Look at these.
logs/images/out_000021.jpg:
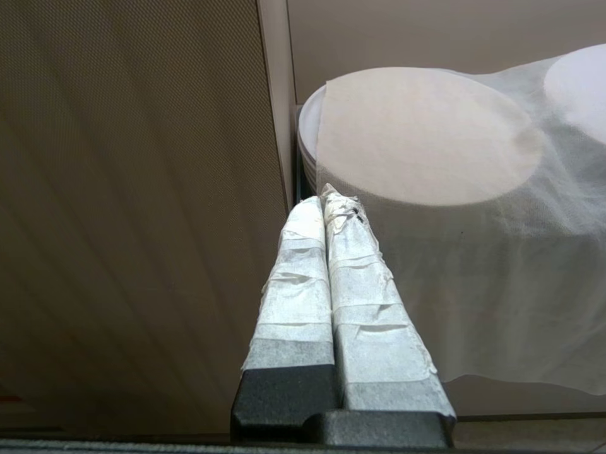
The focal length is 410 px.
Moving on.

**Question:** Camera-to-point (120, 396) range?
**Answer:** 542 millimeters

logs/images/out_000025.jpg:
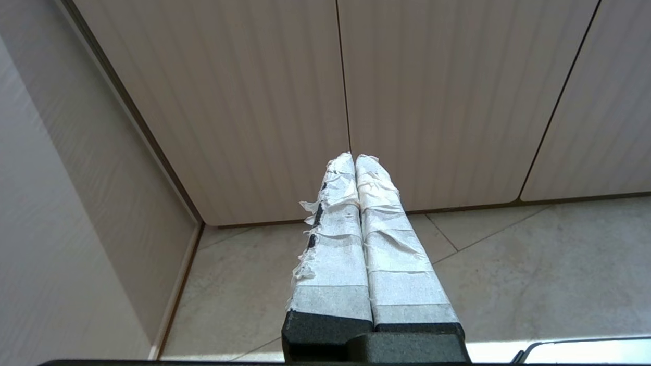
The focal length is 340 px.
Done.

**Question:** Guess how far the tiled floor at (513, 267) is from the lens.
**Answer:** 785 millimeters

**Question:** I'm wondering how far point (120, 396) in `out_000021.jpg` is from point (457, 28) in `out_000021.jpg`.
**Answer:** 701 millimeters

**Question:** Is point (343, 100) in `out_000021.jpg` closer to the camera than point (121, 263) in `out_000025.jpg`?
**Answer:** yes

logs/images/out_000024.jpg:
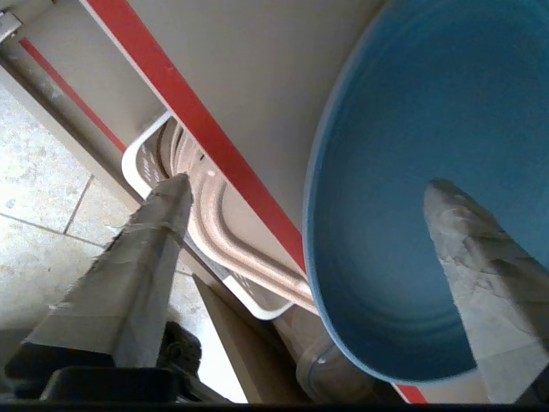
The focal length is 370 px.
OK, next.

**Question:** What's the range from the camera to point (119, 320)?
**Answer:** 71 millimeters

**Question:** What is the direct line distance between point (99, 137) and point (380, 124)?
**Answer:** 456 millimeters

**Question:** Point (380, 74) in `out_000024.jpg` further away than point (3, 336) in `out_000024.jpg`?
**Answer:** no

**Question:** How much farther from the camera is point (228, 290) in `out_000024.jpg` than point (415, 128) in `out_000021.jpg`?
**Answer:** 173 millimeters

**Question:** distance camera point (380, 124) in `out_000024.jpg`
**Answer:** 155 millimeters

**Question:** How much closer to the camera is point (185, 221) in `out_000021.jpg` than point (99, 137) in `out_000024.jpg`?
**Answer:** 199 millimeters

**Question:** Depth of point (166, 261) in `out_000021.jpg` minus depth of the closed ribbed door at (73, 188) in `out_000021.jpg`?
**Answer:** 58 millimeters

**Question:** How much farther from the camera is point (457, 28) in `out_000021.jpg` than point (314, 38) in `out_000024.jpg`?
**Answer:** 453 millimeters

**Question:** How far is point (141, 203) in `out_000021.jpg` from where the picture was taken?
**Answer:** 296 millimeters

